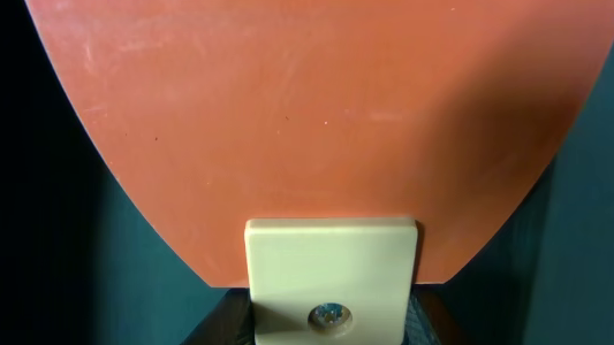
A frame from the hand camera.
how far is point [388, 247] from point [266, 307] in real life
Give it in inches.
The distance is about 1.1 inches.
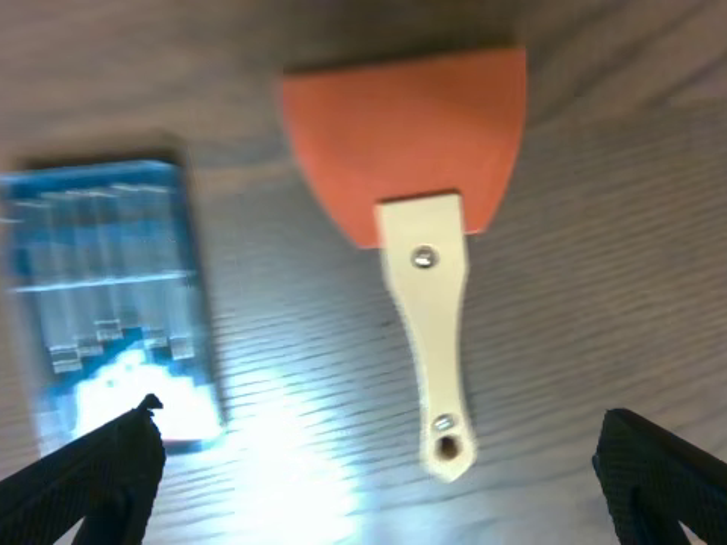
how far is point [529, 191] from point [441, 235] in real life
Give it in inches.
The distance is about 1.9 inches.
